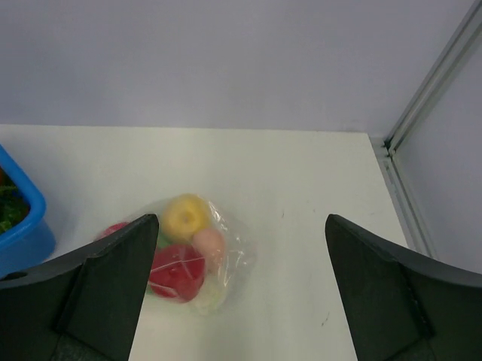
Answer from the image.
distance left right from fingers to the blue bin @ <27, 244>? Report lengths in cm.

Left 29.9 centimetres.

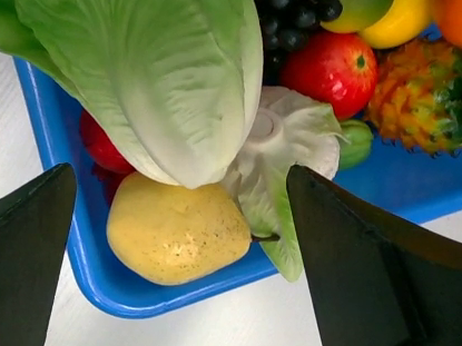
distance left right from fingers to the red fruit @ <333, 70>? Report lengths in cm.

Right 11.4 centimetres.

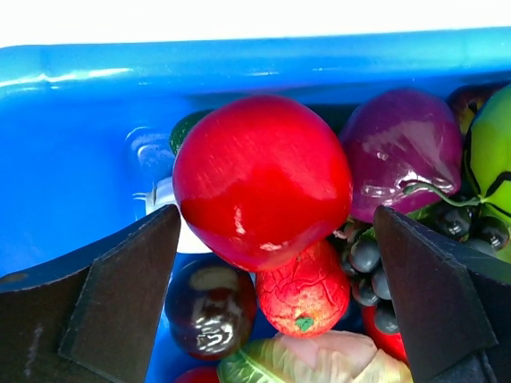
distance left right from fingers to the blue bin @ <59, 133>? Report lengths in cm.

Left 9.8 centimetres.

